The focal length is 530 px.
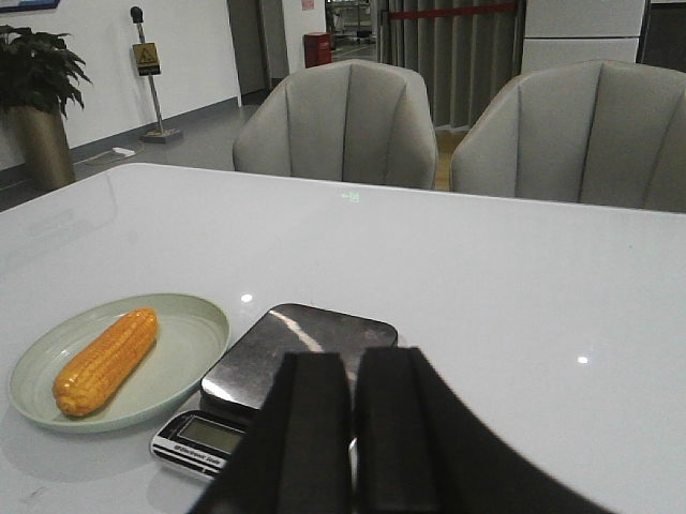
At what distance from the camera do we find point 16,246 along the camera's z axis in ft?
2.641

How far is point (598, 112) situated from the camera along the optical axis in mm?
1069

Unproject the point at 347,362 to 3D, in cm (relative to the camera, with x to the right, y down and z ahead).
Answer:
(0.7, 10.2, 45.6)

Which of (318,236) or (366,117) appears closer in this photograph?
(318,236)

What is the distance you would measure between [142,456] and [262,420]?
397mm

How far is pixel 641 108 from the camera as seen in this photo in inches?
39.80

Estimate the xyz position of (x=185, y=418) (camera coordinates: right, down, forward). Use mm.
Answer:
(-123, 139, 426)

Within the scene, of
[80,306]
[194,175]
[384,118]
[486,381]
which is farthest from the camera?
[384,118]

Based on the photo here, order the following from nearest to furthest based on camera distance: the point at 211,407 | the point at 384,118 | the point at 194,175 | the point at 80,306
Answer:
the point at 211,407 < the point at 80,306 < the point at 194,175 < the point at 384,118

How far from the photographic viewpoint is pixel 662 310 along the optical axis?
22.33 inches

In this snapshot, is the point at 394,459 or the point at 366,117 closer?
the point at 394,459

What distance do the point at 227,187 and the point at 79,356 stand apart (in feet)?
1.849

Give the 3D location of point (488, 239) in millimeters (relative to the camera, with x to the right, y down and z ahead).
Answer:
(208, -7, 741)

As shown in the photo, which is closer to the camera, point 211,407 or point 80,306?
point 211,407

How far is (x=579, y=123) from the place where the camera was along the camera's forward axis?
1086 millimetres

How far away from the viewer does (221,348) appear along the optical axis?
0.512 m

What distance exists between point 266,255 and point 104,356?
29.6cm

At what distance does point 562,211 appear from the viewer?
0.809 meters

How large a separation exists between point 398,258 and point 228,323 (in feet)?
0.870

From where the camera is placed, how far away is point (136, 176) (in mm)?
1087

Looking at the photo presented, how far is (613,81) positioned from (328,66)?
626 mm

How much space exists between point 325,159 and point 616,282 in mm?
817

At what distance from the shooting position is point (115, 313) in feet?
1.909
